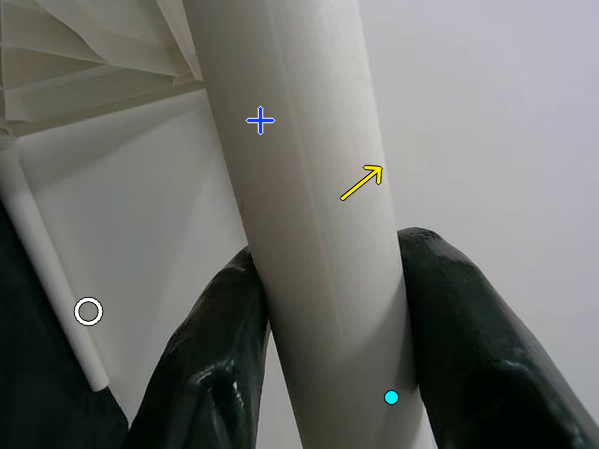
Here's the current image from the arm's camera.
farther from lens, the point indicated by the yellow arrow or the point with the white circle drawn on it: the point with the white circle drawn on it
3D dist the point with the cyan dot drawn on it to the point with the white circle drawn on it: 0.613 metres
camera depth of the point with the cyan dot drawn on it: 0.073 metres
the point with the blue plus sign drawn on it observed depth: 0.066 metres
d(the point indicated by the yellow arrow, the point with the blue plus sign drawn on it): 0.024 metres
